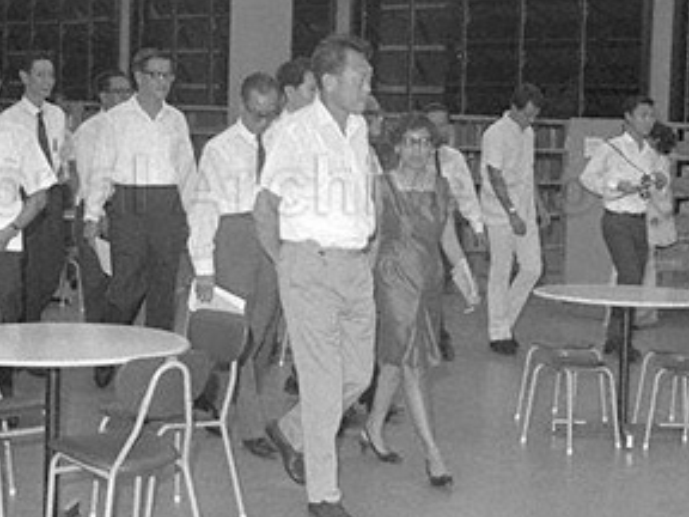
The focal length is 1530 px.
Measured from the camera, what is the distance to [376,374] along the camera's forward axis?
7.01m

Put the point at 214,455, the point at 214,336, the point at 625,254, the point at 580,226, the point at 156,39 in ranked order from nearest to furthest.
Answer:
the point at 214,336 < the point at 214,455 < the point at 625,254 < the point at 580,226 < the point at 156,39

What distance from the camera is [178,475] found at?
6.05 meters

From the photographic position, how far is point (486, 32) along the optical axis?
59.5 ft

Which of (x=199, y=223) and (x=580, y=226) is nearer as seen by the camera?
(x=199, y=223)

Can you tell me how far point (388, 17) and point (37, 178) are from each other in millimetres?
13110

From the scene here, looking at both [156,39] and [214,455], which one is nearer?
[214,455]

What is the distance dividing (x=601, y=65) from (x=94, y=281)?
9828 millimetres

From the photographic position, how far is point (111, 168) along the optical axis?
24.1 ft

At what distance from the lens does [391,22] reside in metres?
19.2

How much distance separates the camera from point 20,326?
539cm

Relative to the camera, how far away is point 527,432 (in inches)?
278

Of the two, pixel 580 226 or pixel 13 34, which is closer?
pixel 580 226

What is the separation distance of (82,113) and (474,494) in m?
13.6

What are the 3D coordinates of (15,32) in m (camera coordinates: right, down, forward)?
(-5.38, -3.71, 25.34)

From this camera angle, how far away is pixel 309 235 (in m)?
5.27

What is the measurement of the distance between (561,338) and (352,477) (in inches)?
167

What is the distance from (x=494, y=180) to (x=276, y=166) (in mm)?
3688

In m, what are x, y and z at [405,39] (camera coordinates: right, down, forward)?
(0.76, -2.73, 19.03)

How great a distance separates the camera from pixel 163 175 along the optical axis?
737 centimetres

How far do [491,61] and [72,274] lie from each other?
7.89 metres

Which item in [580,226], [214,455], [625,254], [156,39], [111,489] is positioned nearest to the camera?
[111,489]

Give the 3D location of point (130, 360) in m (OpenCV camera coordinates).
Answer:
(-0.65, 0.31, 4.76)
